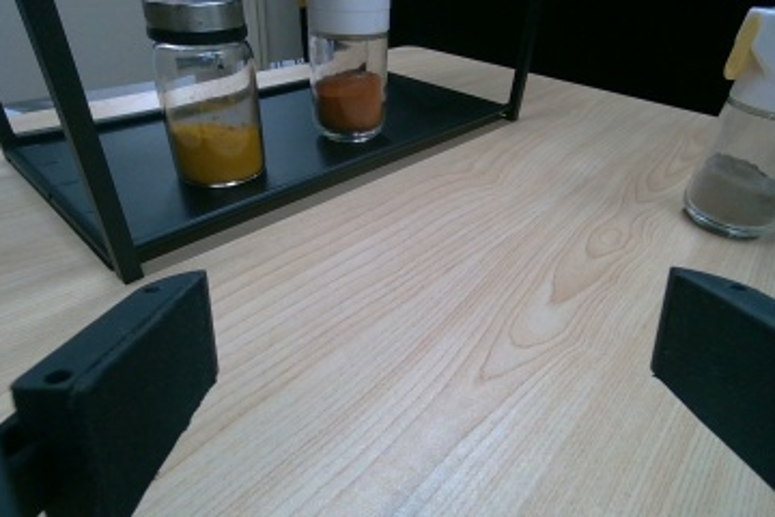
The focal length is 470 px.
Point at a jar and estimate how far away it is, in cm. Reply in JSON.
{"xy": [196, 26], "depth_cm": 25.7}
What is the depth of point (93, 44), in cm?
128.2
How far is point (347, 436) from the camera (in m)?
0.176
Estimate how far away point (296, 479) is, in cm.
16.0
